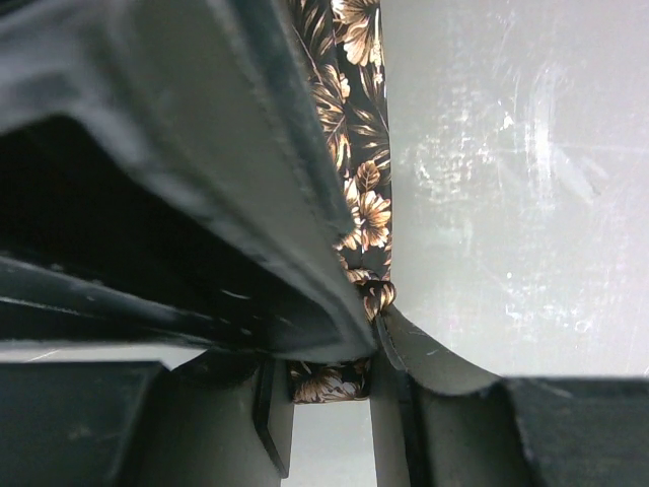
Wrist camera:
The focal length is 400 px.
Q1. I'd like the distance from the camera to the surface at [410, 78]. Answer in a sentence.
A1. The distance from the camera to the surface at [410, 78] is 0.125 meters.

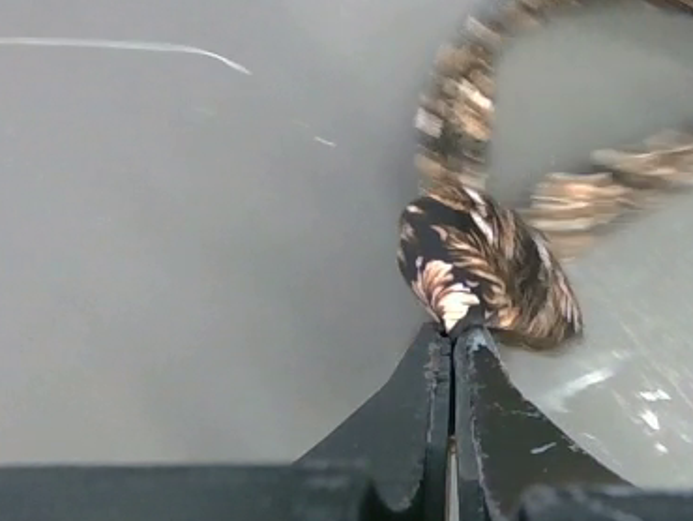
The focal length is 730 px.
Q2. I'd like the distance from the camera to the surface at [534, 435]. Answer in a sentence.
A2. The distance from the camera to the surface at [534, 435] is 0.087 meters.

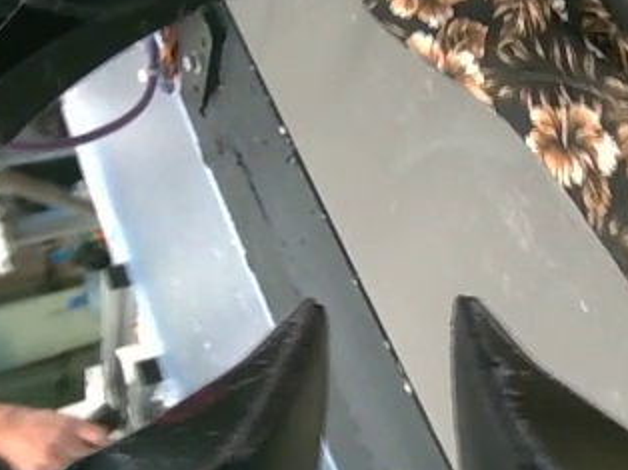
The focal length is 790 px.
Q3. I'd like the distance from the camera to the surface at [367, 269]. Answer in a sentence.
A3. The distance from the camera to the surface at [367, 269] is 0.360 meters.

